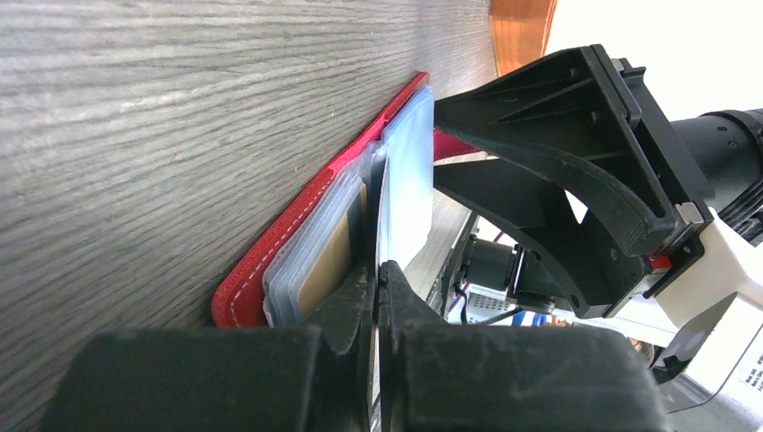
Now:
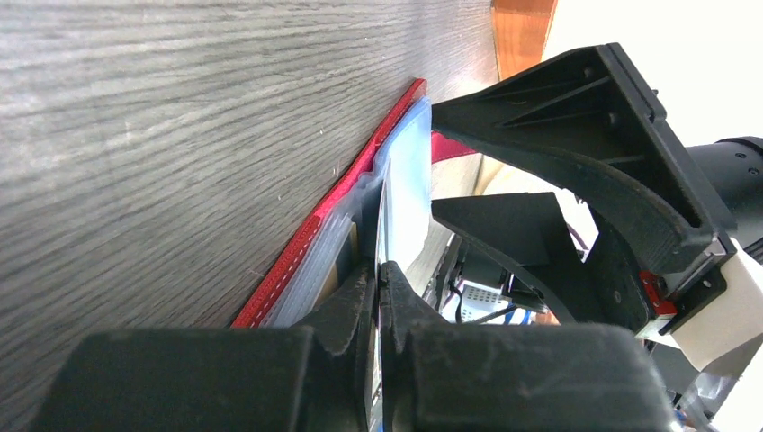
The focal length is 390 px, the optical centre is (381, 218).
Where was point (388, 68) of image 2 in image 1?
[392, 63]
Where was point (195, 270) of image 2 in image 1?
[225, 223]
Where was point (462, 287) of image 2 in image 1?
[468, 292]
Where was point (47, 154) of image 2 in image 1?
[119, 100]
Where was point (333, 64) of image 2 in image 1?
[343, 53]
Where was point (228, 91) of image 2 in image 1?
[256, 66]
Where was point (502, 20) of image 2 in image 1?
[500, 27]
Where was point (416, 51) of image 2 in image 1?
[417, 50]
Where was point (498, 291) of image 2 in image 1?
[504, 294]
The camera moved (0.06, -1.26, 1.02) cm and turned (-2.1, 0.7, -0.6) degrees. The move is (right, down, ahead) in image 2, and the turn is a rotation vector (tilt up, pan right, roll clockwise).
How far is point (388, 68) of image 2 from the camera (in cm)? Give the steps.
Same point in image 1: (392, 63)
Lens distortion: small
Corrected for the turn = (392, 63) rotated by (2.1, -0.7, 0.6) degrees = (389, 46)
Shift in y = 46 − 68 = -22 px
Pixels from centre = 46 − 218 = -172 px
Depth = (focal length × move down − pixels from centre × move ahead) ÷ shift = (390 × (-1.26) − (-172) × 1.02) ÷ (-22) = (-491.4 − (-175.44)) ÷ (-22) = -315.96 ÷ (-22) = 14.4 cm
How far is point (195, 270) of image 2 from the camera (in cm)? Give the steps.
Same point in image 1: (225, 223)
Lens distortion: small
Corrected for the turn = (225, 223) rotated by (2.1, -0.7, 0.6) degrees = (219, 207)
Shift in y = 207 − 270 = -63 px
Pixels from centre = 207 − 218 = -11 px
Depth = (focal length × move down − pixels from centre × move ahead) ÷ shift = (390 × (-1.26) − (-11) × 1.02) ÷ (-63) = (-491.4 − (-11.22)) ÷ (-63) = -480.18 ÷ (-63) = 7.6 cm
